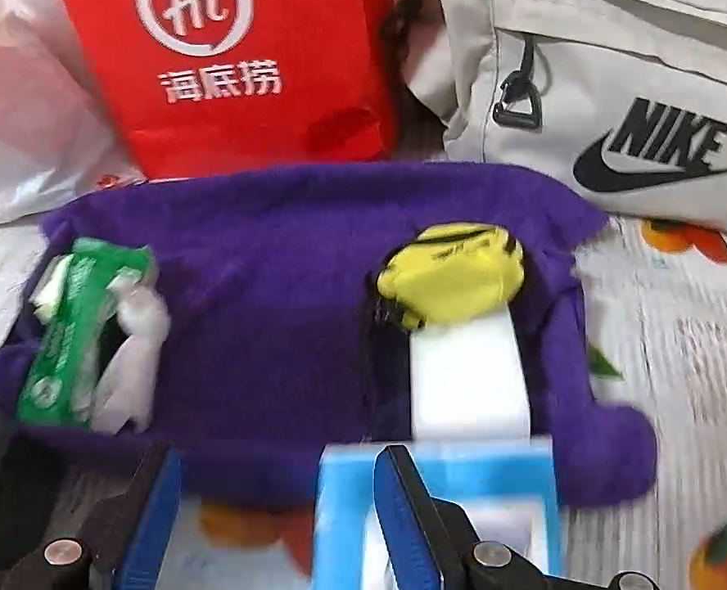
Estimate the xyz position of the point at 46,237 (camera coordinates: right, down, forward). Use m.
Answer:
(-0.241, -0.048, 0.332)

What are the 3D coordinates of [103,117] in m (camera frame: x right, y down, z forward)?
(-0.228, -0.166, 0.393)

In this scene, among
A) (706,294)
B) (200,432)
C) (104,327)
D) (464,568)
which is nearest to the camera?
(464,568)

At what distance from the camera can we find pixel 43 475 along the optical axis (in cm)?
21.3

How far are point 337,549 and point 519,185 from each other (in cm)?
25.1

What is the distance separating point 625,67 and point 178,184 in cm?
32.1

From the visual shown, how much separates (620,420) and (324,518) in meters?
0.140

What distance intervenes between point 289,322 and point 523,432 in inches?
6.03

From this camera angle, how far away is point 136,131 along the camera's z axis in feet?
1.261

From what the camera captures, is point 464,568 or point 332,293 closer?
point 464,568

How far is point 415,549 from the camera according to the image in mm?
86

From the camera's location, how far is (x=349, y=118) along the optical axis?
13.67 inches

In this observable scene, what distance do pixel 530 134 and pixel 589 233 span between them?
7.6cm

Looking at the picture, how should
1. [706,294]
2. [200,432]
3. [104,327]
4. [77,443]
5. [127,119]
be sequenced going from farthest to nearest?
1. [127,119]
2. [706,294]
3. [104,327]
4. [200,432]
5. [77,443]

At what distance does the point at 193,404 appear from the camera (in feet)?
0.844

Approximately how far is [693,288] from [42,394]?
42.5 cm

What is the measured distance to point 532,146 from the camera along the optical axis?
318mm

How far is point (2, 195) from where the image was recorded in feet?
1.166

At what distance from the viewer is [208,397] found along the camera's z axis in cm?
26.0

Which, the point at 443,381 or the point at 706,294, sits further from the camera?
the point at 706,294

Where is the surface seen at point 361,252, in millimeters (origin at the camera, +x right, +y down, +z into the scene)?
(-1, -27, 325)

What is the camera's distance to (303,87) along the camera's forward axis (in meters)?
0.331
